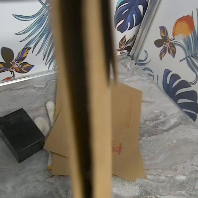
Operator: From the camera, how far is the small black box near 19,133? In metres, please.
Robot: The small black box near 19,133 sits about 0.45 m away.
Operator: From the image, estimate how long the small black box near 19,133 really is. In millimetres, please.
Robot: Best guess, 111 mm.
